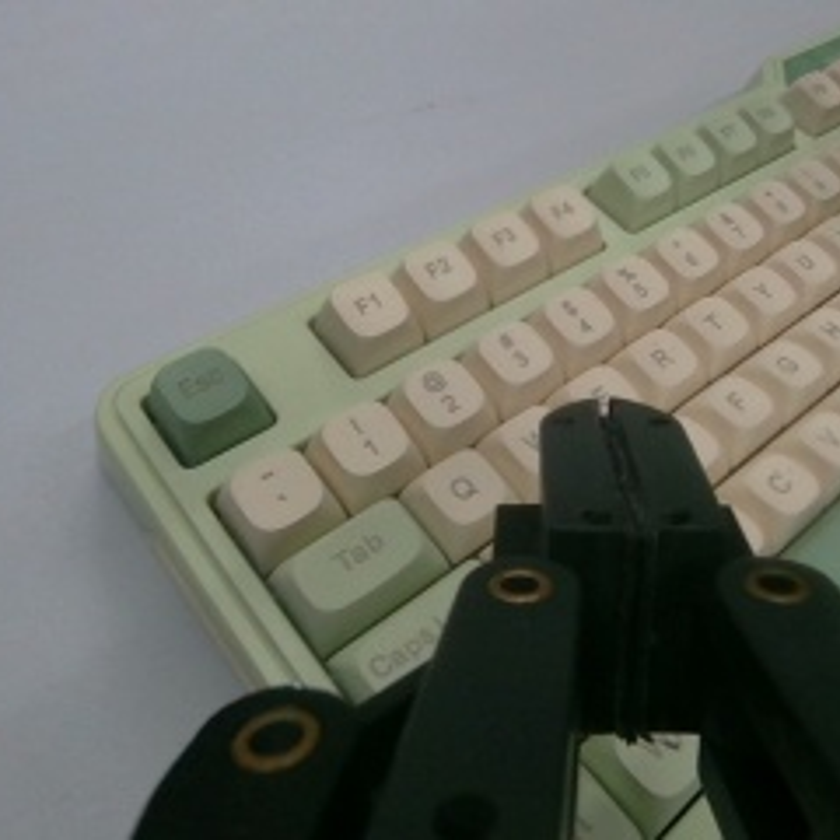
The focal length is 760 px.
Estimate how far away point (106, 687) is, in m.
0.15
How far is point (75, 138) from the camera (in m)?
0.25
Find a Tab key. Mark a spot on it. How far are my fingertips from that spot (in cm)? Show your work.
Where the fingertips would meet: at (590, 471), depth ≈ 11.4 cm
Tab key: at (358, 561), depth ≈ 13.3 cm
Forward = object depth - fingertip depth = 13.3 - 11.4 = 1.9 cm
Right of the fingertips ≈ -3.9 cm
Down from the fingertips ≈ 1.7 cm
Total distance = √(forward² + right² + down²) = √(1.9² + (-3.9)² + 1.7²) = 4.7 cm
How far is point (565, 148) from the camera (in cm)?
27.2
